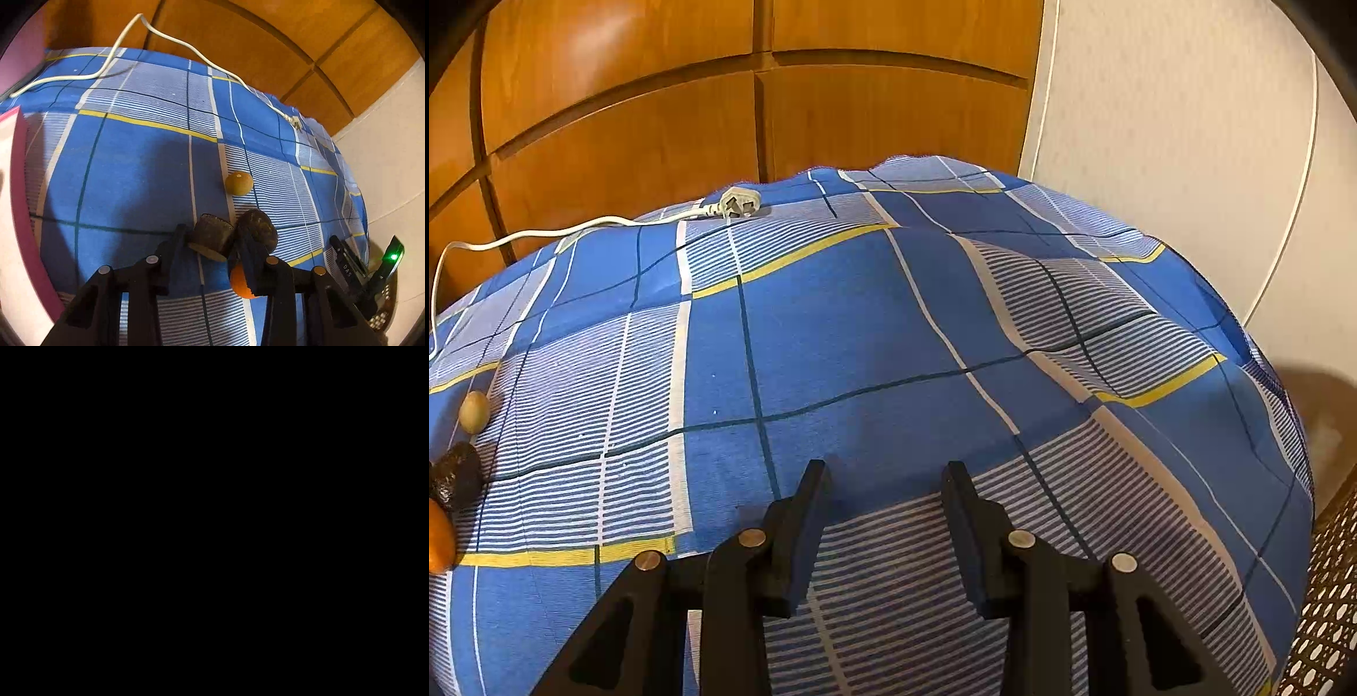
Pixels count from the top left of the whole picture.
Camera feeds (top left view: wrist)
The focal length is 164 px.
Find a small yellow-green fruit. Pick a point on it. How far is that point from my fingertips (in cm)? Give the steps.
Where the fingertips would meet: pixel (210, 227), depth: about 13.1 cm
Small yellow-green fruit: pixel (239, 184), depth: about 15.6 cm
Forward = object depth - fingertip depth = 15.6 - 13.1 = 2.5 cm
Right of the fingertips: about 2.8 cm
Down from the fingertips: about -3.6 cm
Total distance = sqrt(forward^2 + right^2 + down^2) = sqrt(2.5^2 + 2.8^2 + (-3.6)^2) = 5.2 cm
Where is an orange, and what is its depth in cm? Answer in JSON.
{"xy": [240, 282], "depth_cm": 10.5}
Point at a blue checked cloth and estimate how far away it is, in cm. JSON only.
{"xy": [133, 165], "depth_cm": 12.8}
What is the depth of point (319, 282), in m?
0.053
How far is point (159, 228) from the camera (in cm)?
11.8
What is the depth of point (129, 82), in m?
0.165
